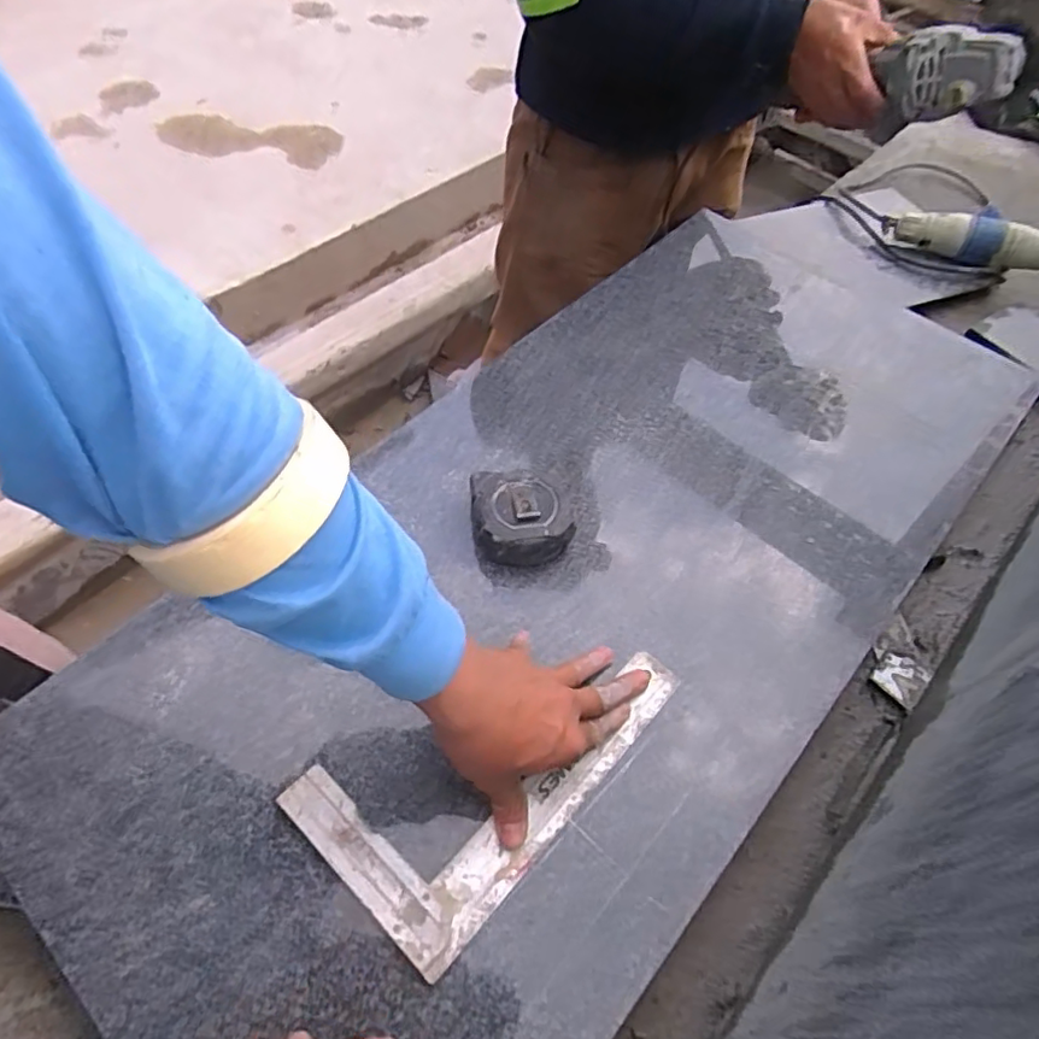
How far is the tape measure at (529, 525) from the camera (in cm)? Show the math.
Endpoints: (470, 521), (575, 521)
True span: about 8.6 cm
Apparent span = 575 - 470 = 105 px
Focal length: about 690 px
Distance from the camera = focal length * true span / apparent span = 690 * 8.6 / 105 = 56.5 cm
